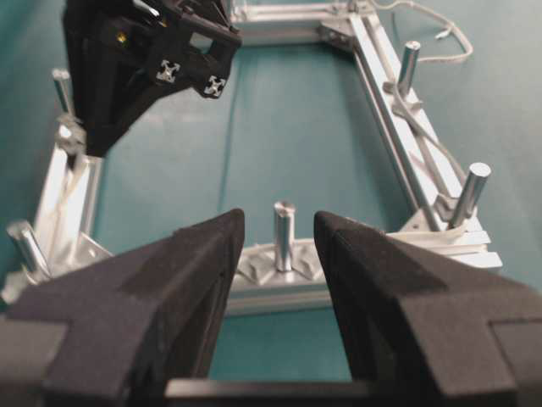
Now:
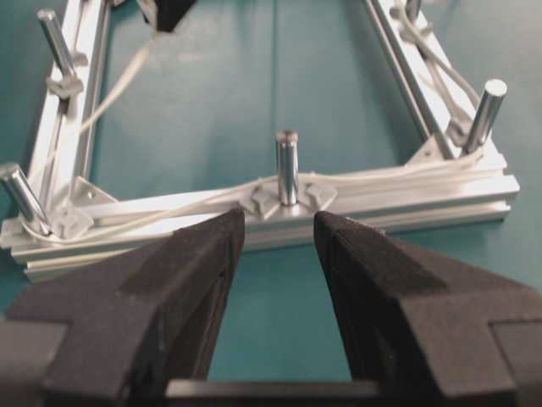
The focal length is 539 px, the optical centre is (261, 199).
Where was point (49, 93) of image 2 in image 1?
[57, 148]
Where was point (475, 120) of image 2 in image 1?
[461, 197]
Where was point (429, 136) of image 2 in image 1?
[418, 210]
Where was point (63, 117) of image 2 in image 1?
[70, 173]
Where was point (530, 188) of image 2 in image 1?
[511, 263]
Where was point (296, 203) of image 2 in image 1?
[291, 271]
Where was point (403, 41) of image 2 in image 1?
[394, 116]
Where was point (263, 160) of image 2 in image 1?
[260, 224]
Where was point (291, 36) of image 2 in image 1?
[290, 103]
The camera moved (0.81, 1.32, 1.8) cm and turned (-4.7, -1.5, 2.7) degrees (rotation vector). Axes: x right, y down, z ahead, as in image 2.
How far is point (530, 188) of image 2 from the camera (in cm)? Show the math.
Same point in image 1: (511, 263)
Lens distortion: small
Corrected for the turn = (511, 263) rotated by (4.7, 1.5, -2.7) degrees = (529, 207)
Shift in y = 207 - 188 = 19 px
Pixels from centre = 207 - 199 = 8 px
Depth = (focal length * move down - pixels from centre * move ahead) / shift = (539 * 1.32 - 8 * 1.8) / 19 = (711.48 - 14.4) / 19 = 697.08 / 19 = 36.7 cm
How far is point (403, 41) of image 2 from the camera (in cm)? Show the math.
Same point in image 1: (394, 116)
Lens distortion: small
Corrected for the turn = (394, 116) rotated by (4.7, 1.5, -2.7) degrees = (406, 63)
Shift in y = 63 - 41 = 22 px
Pixels from centre = 63 - 199 = -136 px
Depth = (focal length * move down - pixels from centre * move ahead) / shift = (539 * 1.32 - (-136) * 1.8) / 22 = (711.48 - (-244.8)) / 22 = 956.28 / 22 = 43.5 cm
